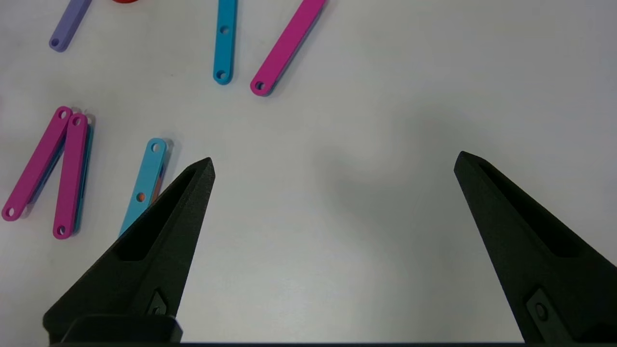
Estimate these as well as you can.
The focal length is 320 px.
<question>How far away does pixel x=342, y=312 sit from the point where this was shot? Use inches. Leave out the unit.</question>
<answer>10.5</answer>
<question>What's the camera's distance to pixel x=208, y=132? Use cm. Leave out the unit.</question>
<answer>31.5</answer>
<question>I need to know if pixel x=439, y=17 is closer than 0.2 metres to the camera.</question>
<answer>no</answer>
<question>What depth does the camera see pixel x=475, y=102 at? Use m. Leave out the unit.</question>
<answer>0.285</answer>
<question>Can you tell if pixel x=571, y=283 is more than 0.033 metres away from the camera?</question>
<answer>yes</answer>
